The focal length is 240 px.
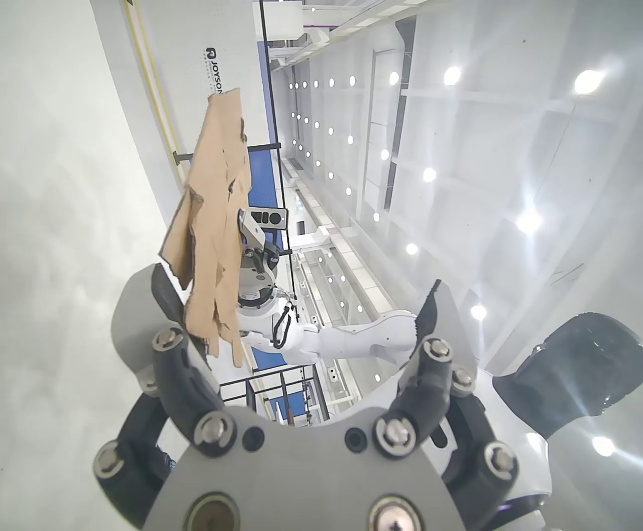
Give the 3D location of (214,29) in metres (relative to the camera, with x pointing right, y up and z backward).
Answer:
(-0.854, 2.206, -2.051)

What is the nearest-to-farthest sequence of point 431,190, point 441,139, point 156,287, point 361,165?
point 156,287 → point 441,139 → point 431,190 → point 361,165

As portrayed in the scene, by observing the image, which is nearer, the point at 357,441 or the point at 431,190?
the point at 357,441

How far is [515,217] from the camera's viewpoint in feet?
10.922

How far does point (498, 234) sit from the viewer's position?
360.5cm

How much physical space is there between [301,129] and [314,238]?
3.612 meters

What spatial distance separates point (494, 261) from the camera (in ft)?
12.248

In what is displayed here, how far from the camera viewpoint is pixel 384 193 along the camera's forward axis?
558.1cm

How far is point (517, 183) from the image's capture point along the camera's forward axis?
3208 mm

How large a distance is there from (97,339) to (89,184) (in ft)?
0.663

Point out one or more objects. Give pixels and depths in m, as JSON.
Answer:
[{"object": "carton", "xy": [216, 226], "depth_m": 0.153}]

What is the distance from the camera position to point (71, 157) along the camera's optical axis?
0.273 m

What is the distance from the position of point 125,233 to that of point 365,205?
20.914 ft

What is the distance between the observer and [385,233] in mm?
5803

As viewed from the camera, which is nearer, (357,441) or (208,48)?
(357,441)

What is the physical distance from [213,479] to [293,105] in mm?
8802

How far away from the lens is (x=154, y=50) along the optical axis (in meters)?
2.060

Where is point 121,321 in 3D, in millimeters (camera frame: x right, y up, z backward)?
(-65, -18, -81)
